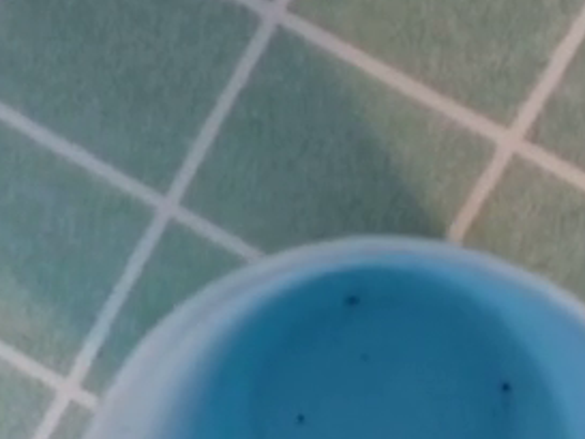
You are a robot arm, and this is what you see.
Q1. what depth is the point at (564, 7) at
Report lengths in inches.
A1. 10.0 in

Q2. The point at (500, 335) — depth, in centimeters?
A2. 25.2 cm

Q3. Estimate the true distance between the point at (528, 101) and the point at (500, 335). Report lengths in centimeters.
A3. 4.5 cm

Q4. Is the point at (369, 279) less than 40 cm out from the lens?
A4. Yep

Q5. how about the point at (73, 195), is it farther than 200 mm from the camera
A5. Yep

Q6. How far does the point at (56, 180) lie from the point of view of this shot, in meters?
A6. 0.257 m

